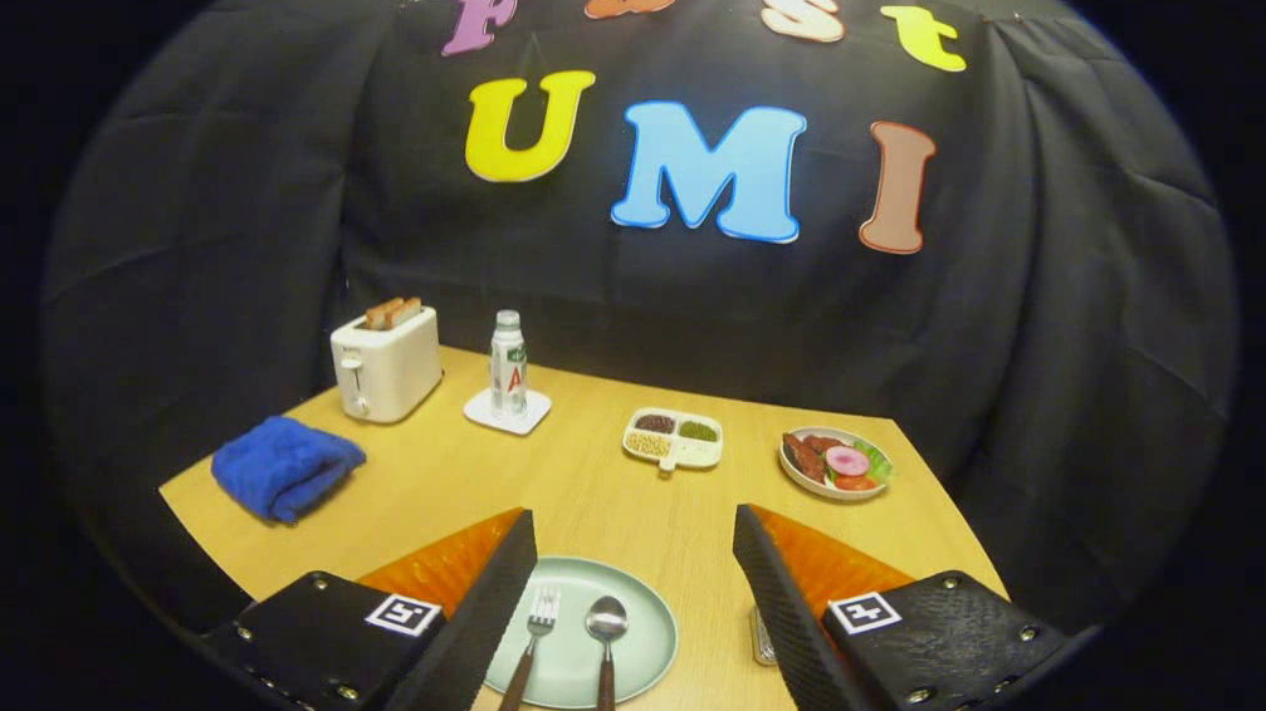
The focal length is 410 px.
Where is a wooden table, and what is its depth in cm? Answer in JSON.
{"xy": [571, 486], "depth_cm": 53.4}
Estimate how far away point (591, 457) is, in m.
0.61
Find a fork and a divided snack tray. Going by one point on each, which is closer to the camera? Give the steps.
Fork: at (528, 652), depth ≈ 26.1 cm
Divided snack tray: at (674, 439), depth ≈ 65.5 cm
Compare the depths: 26.1 < 65.5
Answer: fork
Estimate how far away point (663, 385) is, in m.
0.90
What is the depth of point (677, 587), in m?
0.37
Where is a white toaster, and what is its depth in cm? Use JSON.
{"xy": [387, 361], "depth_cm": 57.5}
